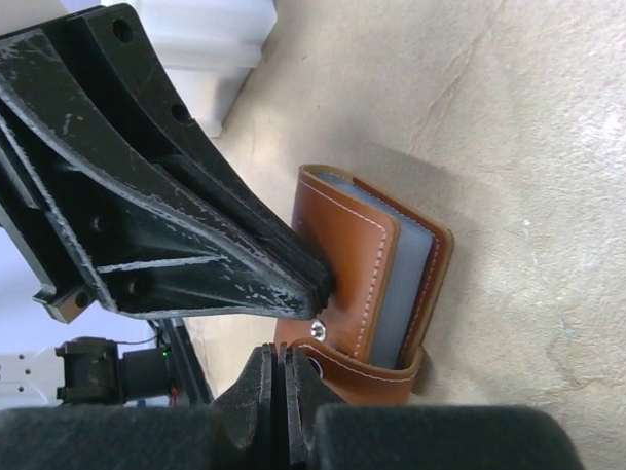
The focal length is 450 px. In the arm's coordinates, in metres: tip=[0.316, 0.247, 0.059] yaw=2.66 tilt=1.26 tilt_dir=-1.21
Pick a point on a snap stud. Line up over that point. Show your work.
Snap stud: at (317, 329)
Where the gripper would land: (397, 317)
Gap right in the picture ≈ -0.008 m
Gap up in the picture ≈ -0.003 m
Picture right, in the arm's axes = (cos(yaw), sin(yaw)) = (cos(2.66), sin(2.66)) = (-0.886, 0.463)
Picture up, in the arm's axes = (-sin(yaw), cos(yaw)) = (-0.463, -0.886)
Move = gap right × picture right + gap up × picture up = -0.008 × (-0.886, 0.463) + (-0.003) × (-0.463, -0.886) = (0.008, -0.001) m
Target = tip + move = (0.316, 0.247) + (0.008, -0.001) = (0.324, 0.246) m
Distance to move = √(0.008² + (-0.001)²) = 0.008 m
Lined up before moving (within 0.02 m)? 0.008 < 0.02, so yes
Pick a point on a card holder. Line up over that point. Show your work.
Card holder: at (362, 272)
Where the gripper would land: (397, 317)
Gap right in the picture ≈ 0.015 m, ignoring height (the point only appears left of the landing spot because of the viewpoint)
Gap up in the picture ≈ 0.021 m
Picture right, in the arm's axes = (cos(yaw), sin(yaw)) = (cos(2.66), sin(2.66)) = (-0.886, 0.463)
Picture up, in the arm's axes = (-sin(yaw), cos(yaw)) = (-0.463, -0.886)
Move = gap right × picture right + gap up × picture up = 0.015 × (-0.886, 0.463) + 0.021 × (-0.463, -0.886) = (-0.023, -0.012) m
Target = tip + move = (0.316, 0.247) + (-0.023, -0.012) = (0.293, 0.235) m
Distance to move = √((-0.023)² + (-0.012)²) = 0.026 m
Lined up before moving (within 0.02 m)? 0.026 ≥ 0.02, so no
